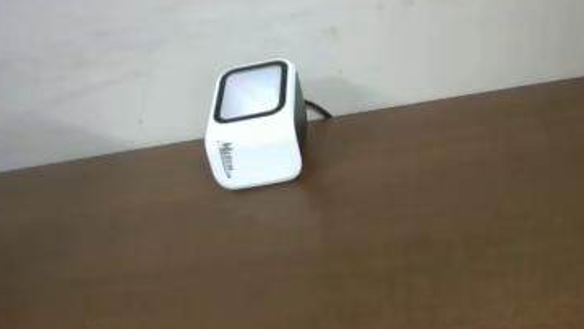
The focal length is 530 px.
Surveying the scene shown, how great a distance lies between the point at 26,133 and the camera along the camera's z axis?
0.724m

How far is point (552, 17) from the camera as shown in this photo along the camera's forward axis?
1.771 ft

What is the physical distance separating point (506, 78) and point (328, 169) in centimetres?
24.1

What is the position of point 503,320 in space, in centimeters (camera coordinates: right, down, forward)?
(12.7, 9.4, 30.0)

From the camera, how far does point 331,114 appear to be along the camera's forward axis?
0.639 metres

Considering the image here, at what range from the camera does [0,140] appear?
73.4cm

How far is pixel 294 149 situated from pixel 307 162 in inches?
1.79

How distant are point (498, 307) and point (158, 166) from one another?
0.443 m

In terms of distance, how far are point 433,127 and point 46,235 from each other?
40.7cm

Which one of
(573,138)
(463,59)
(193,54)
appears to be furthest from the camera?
(193,54)

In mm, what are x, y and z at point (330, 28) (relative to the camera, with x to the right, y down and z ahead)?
(44, -152, 591)

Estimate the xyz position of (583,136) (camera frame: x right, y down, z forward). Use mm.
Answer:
(266, -25, 449)

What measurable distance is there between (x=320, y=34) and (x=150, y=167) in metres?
0.252

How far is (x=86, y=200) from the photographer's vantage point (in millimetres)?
606

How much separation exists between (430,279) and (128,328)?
21.9 centimetres

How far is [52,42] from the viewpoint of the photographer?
0.657m

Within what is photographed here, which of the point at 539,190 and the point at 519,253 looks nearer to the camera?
the point at 519,253

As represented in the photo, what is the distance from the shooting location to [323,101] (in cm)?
63.3

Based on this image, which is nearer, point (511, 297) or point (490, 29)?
point (511, 297)

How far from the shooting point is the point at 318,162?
1.771ft

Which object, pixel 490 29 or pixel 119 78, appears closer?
pixel 490 29

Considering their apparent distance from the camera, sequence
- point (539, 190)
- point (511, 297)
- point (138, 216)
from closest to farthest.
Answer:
point (511, 297) < point (539, 190) < point (138, 216)

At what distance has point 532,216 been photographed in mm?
374
